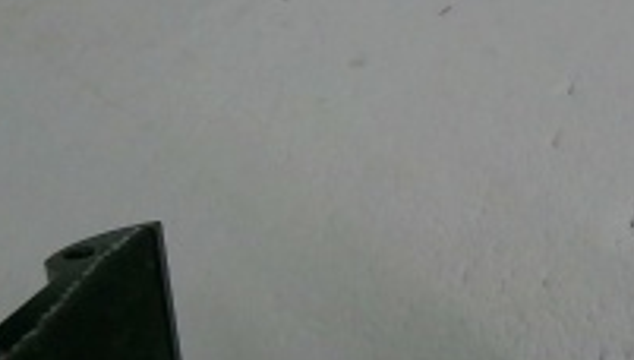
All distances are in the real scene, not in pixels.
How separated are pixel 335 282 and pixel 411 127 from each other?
0.152 ft

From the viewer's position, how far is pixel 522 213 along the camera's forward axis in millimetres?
151

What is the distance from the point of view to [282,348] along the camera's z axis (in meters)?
0.134

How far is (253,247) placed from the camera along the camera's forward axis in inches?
5.84

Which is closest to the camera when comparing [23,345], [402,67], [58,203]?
[23,345]

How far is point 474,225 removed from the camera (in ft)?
0.491

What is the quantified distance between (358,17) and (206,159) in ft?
0.201

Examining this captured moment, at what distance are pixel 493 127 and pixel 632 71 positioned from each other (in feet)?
0.153

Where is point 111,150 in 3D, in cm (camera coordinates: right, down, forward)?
(-4.6, -0.7, 16.6)

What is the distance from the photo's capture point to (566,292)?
139 mm

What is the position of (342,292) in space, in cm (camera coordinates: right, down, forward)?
(0.6, 2.3, 14.1)

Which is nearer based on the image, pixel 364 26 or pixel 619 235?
pixel 619 235

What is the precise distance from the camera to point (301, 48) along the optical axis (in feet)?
0.607

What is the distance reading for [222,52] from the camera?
0.185 m

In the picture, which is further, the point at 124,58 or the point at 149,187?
the point at 124,58

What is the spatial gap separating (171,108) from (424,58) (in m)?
0.065

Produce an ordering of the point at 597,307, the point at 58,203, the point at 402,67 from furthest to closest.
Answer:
the point at 402,67, the point at 58,203, the point at 597,307

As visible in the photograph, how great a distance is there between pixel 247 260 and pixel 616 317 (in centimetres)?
7.8

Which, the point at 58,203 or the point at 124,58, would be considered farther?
the point at 124,58

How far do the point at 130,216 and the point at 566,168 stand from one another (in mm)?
100

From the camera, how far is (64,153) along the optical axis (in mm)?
166

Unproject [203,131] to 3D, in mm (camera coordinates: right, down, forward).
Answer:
(-26, -11, 169)

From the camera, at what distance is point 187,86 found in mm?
177
